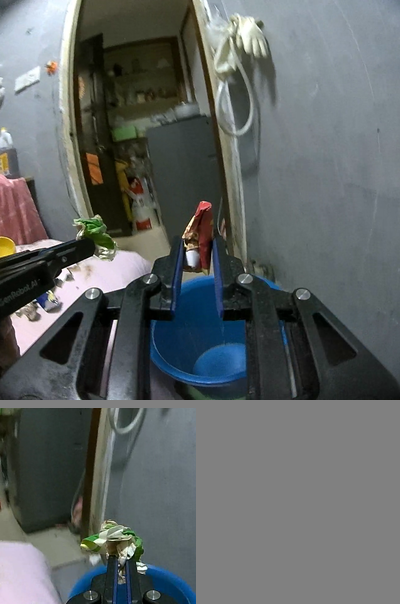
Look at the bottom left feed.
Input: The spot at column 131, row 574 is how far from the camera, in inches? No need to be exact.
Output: 4in
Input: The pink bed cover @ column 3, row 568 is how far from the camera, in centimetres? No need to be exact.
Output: 27cm
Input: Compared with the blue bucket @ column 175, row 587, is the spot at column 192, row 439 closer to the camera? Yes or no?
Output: no
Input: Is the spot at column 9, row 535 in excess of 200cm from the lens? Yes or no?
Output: no
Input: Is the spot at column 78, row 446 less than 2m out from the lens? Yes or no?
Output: yes
